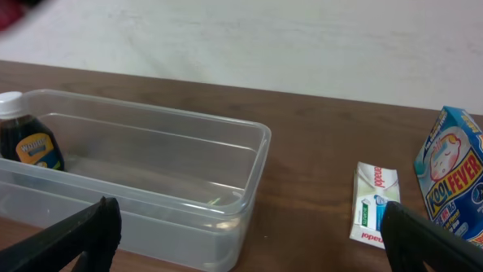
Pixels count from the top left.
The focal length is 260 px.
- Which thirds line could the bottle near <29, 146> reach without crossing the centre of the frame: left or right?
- Left.
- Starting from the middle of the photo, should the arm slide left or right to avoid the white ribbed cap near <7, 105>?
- Right.
